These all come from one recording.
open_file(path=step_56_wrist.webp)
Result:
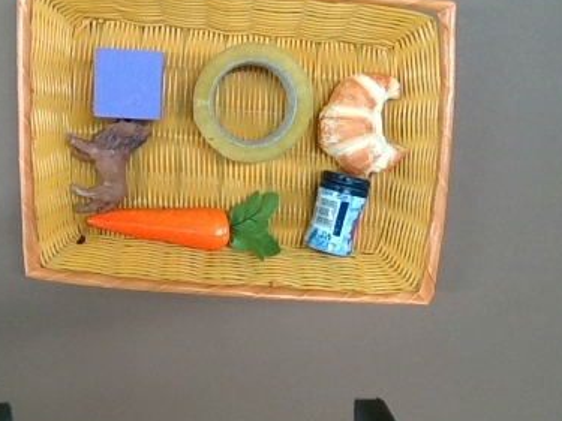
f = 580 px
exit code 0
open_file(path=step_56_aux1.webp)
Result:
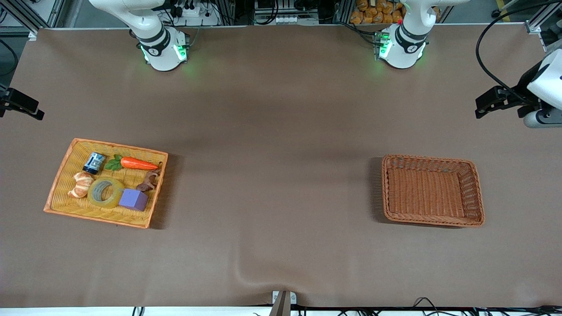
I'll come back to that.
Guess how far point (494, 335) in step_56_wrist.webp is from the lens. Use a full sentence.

From where the picture was taken, point (494, 335) in step_56_wrist.webp is about 66 cm away.

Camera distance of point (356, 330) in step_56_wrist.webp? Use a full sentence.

The estimated depth of point (356, 330) in step_56_wrist.webp from the camera is 64 cm.

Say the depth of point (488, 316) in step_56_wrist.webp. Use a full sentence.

Looking through the camera, point (488, 316) in step_56_wrist.webp is about 65 cm away.

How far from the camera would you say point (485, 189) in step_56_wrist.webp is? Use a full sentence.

The distance between the lens and point (485, 189) in step_56_wrist.webp is 63 cm.

